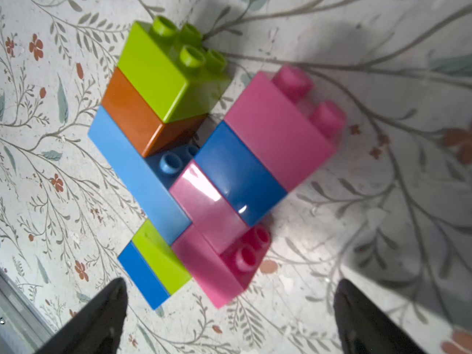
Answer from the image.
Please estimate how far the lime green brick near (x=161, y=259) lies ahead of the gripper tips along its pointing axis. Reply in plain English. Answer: Close to 1.7 cm.
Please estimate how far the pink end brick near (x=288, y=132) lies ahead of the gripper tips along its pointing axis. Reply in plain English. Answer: Close to 0.6 cm.
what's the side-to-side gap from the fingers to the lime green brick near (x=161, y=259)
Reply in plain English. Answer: Probably 3.3 cm left.
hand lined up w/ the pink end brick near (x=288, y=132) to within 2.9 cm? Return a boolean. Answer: False
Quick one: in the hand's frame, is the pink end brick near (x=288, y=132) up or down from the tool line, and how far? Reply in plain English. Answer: The gripper should go 6.0 cm up.
